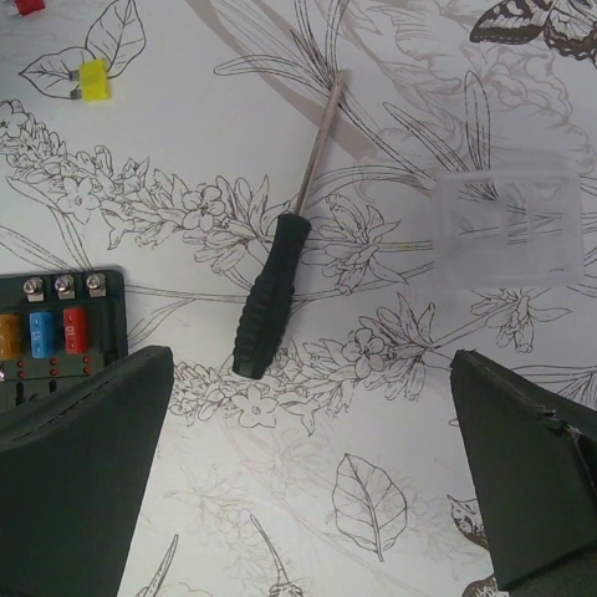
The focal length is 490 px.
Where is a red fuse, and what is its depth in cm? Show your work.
Position in the image: (75, 320)
Edges: (75, 307), (75, 353)
Apparent size = 353 - 307 = 46 px
Real size ≈ 1.9 cm
Depth = focal length · real size / apparent size = 490 · 1.9 / 46 = 20.2 cm
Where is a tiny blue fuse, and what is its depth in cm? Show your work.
Position in the image: (42, 332)
Edges: (40, 313), (44, 358)
Apparent size = √((44 - 40)² + (358 - 313)²) = 45 px
Real size ≈ 1.9 cm
Depth = focal length · real size / apparent size = 490 · 1.9 / 45 = 20.7 cm
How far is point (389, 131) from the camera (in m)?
0.226
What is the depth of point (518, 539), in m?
0.104
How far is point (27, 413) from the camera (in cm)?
8.9
